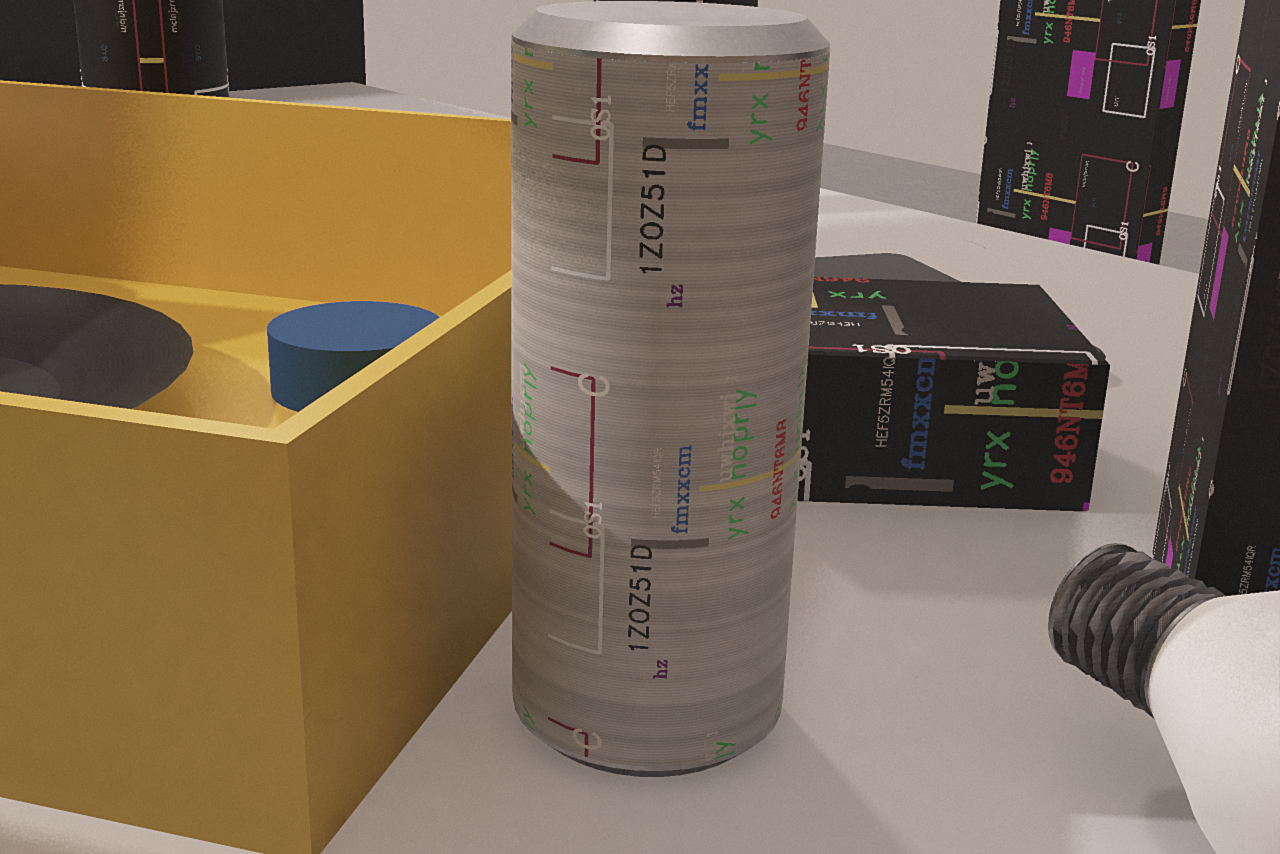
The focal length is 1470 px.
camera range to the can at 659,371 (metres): 0.238
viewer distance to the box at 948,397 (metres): 0.379
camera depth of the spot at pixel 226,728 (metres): 0.239
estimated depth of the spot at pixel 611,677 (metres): 0.259
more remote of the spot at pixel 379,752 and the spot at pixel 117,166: spot at pixel 117,166
